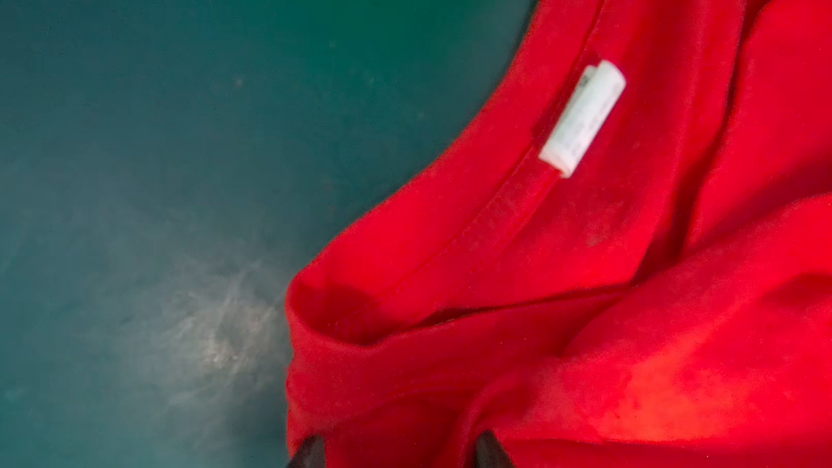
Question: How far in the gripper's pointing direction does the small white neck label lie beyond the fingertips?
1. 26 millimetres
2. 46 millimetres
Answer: 1

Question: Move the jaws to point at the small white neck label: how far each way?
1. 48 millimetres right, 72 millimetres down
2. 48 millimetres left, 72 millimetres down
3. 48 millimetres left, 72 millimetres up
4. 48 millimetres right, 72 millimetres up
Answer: 4

